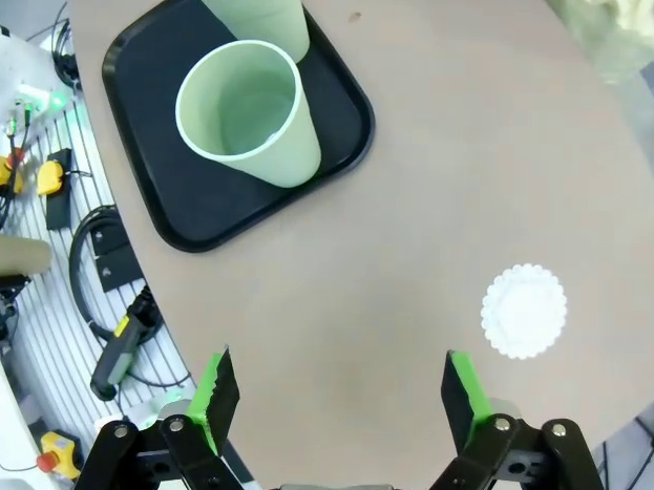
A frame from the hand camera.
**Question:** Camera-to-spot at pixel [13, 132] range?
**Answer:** It's about 55.1cm away.

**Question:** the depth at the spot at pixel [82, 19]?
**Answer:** Around 44.3cm.

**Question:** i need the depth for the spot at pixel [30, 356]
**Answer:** 60.7cm.

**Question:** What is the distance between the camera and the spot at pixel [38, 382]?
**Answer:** Approximately 60.4cm.

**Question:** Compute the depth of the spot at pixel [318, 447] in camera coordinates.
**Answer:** Roughly 37.5cm from the viewpoint.

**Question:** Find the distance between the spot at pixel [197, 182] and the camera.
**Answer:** Roughly 40.0cm.

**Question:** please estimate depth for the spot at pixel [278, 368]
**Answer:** Depth: 38.3cm.

